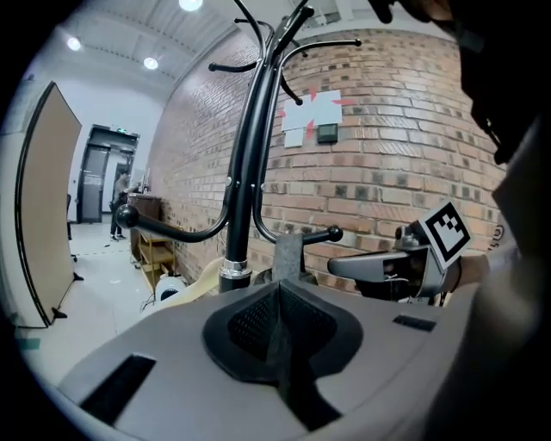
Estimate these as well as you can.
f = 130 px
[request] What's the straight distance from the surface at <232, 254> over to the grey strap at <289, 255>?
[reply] 82 mm or so.
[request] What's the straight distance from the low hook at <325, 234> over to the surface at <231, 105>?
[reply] 1151 mm or so.
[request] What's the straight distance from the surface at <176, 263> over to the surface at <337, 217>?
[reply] 1532 mm or so.
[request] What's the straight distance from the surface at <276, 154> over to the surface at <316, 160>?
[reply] 199 mm or so.
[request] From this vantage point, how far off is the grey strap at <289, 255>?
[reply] Estimated at 144 mm.
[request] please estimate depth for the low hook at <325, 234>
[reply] That's 152 mm.
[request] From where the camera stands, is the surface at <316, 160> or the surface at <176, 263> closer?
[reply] The surface at <316, 160> is closer.
